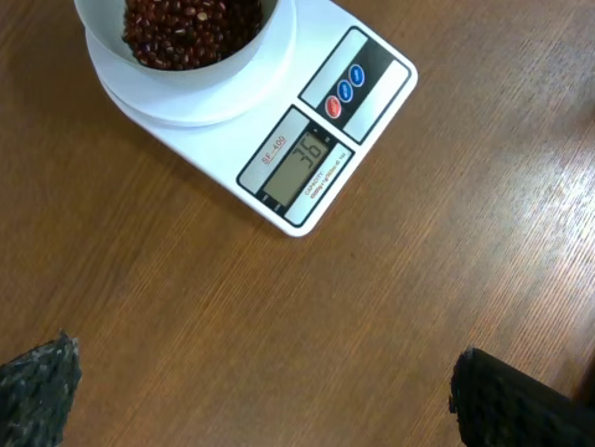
Input: Depth ordering question: the spot at <238, 153> in front of the spot at <112, 47> relative to the camera? Return a boolean.
Output: false
Input: So how far away from us is the spot at <547, 245> in this picture?
Output: Estimated at 305 mm.
Input: Find the distance between the spot at <207, 363> and the camera.
Output: I'd estimate 281 mm.
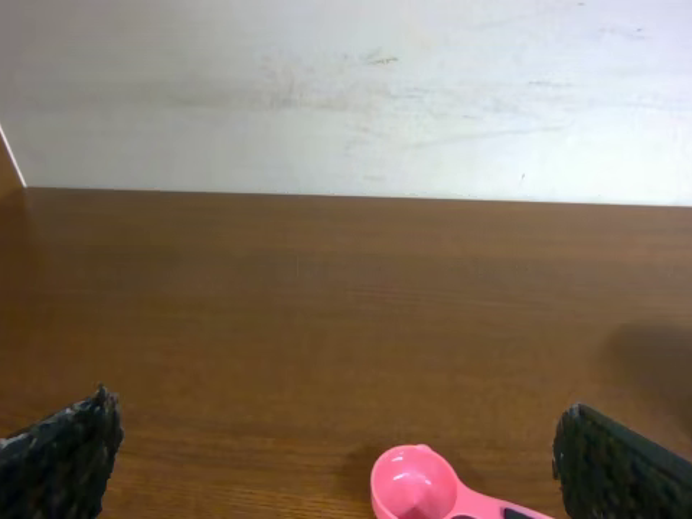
Input: Depth ordering question: the spot at <342, 170> in front of the spot at <542, 25> relative to the camera? Return a boolean.
Output: false
Input: So how far away from us is the spot at <237, 35> in this picture?
Output: Estimated at 545 mm.
Input: Find the distance between the spot at <407, 162> and the camera.
Output: I'd estimate 598 mm.
